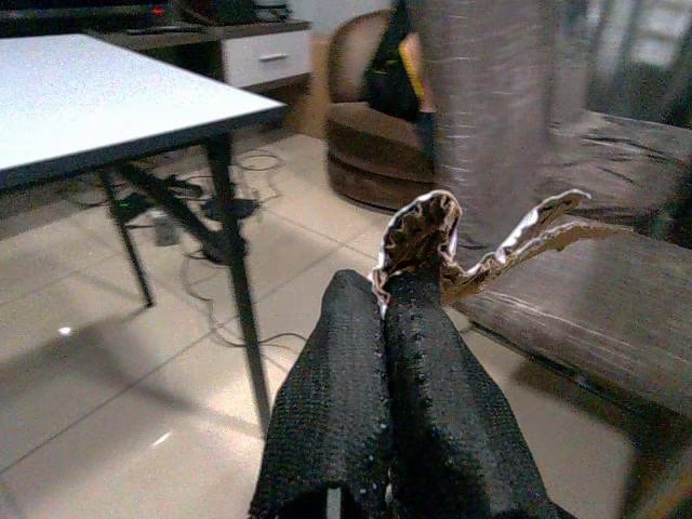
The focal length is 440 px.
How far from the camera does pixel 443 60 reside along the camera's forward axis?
0.607 metres

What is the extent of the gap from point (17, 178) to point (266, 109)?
265mm

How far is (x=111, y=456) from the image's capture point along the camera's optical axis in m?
0.900

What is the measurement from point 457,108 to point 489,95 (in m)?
0.095

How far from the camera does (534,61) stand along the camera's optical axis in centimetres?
80.3

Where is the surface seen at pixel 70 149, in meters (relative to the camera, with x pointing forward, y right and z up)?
(0.401, -0.249, 0.097)

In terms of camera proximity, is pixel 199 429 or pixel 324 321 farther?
pixel 199 429

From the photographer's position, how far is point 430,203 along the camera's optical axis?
9.5 centimetres

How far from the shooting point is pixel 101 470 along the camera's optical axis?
87.8 cm

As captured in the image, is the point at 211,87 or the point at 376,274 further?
the point at 211,87

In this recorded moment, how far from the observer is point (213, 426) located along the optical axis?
3.152ft

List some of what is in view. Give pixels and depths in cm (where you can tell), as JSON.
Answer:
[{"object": "crumpled white wrapper", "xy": [431, 233], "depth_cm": 9.7}, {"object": "brown armchair", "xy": [372, 162]}]

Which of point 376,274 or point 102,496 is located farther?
point 102,496

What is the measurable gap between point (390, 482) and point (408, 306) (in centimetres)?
3.0

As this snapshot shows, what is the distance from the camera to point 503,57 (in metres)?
0.709

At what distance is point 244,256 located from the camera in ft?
2.159

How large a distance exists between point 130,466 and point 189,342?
33.2 cm

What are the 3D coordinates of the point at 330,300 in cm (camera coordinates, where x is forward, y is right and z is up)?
(8.6, -0.2, -0.9)
